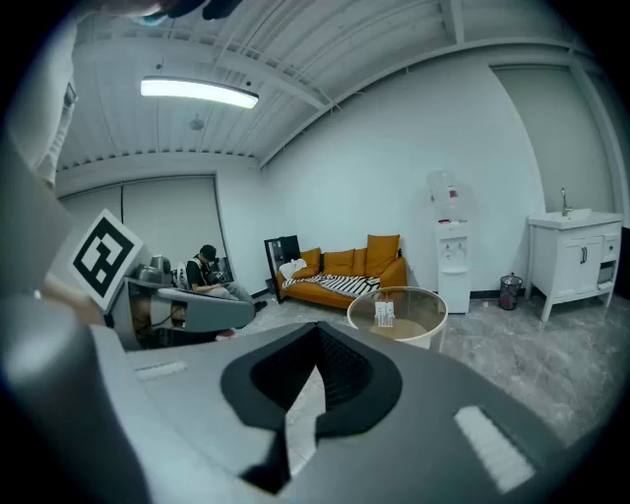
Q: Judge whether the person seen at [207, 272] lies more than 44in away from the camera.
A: Yes
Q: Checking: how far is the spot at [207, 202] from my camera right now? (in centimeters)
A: That's 231cm.
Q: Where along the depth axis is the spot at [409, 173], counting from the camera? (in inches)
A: About 50in.
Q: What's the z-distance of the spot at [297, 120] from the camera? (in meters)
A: 1.83m.
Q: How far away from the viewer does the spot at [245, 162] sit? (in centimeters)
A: 260cm or so.
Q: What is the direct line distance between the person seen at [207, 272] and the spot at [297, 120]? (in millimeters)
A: They're about 2602mm apart.
